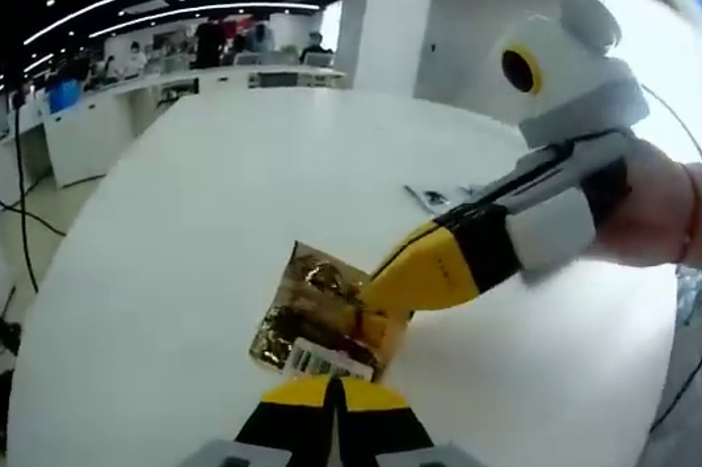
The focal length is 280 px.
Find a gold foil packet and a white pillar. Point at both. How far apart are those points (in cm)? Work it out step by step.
Gold foil packet: pixel (316, 329), depth: about 12.9 cm
White pillar: pixel (369, 21), depth: about 192.0 cm
Offset across the image: about 220.7 cm
Depth offset = 192.0 - 12.9 = 179.1 cm
Distance = sqrt(offset across the image^2 + depth offset^2) = sqrt(220.7^2 + 179.1^2) = 284.2 cm
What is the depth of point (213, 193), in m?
0.244
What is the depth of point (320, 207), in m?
0.239
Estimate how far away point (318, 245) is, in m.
0.200
